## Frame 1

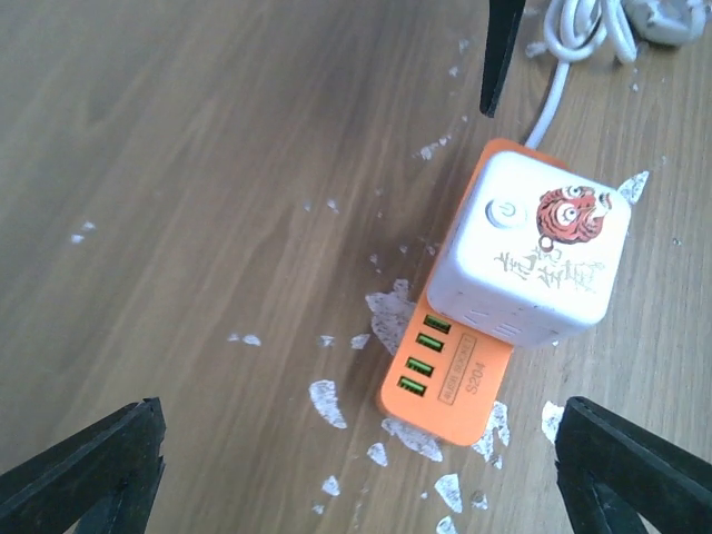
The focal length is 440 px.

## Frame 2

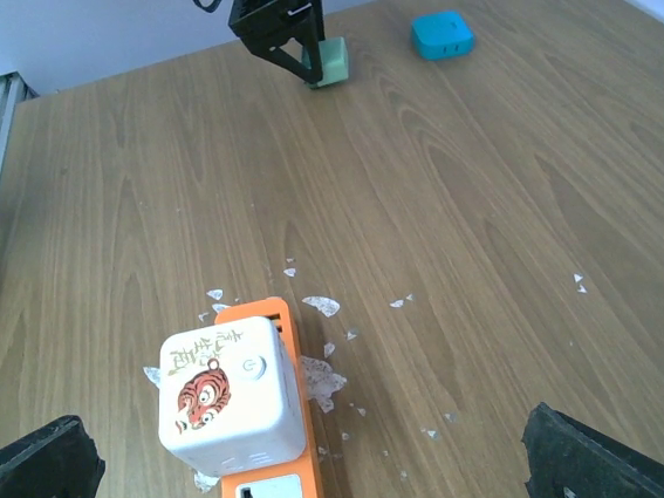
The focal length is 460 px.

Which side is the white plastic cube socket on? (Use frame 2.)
left

